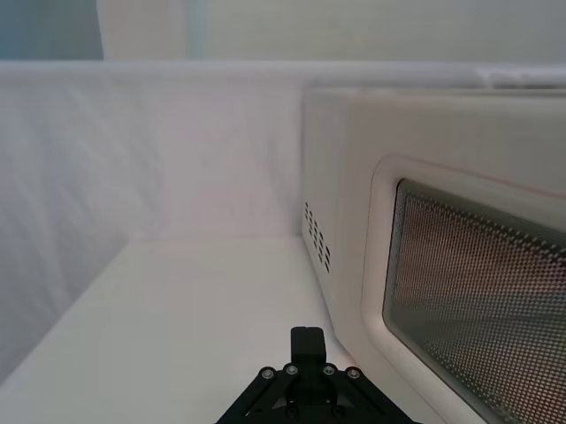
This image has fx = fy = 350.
Measured from the camera, is point (247, 86) farther than point (455, 200)? Return a boolean.
true
Which one is closer up, point (485, 78) or point (455, 148)?
point (455, 148)
camera to point (462, 55) distance pls
I need it in centimetres. A rough figure will do.
66 centimetres
camera to point (110, 224) distance pls
I need it in centimetres. A rough figure will do.
61 centimetres
Tell me the distance from the camera to point (225, 26). I need it in centimetres. A rough figure will do.
62 centimetres
Roughly how far is point (247, 86) from point (462, 55) in the actual scene in centimetres? A rough figure will do.
43 centimetres
Compute the norm of the vector from point (485, 78) to point (110, 224). I need it in centimetres. A rough figure will do.
67 centimetres
